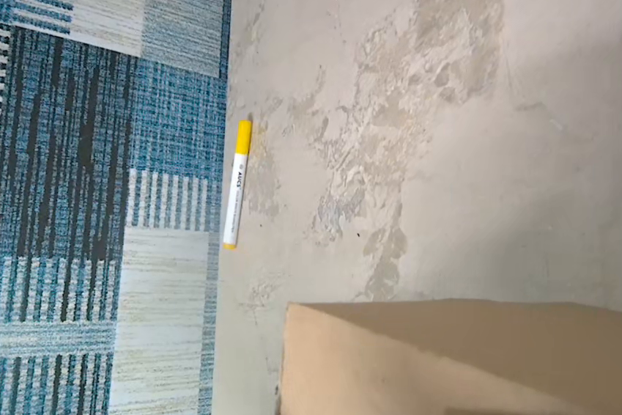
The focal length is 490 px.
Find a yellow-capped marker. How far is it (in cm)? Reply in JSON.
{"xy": [244, 129], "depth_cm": 57.1}
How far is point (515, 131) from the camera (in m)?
0.272
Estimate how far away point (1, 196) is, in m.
0.569
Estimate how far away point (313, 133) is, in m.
0.453
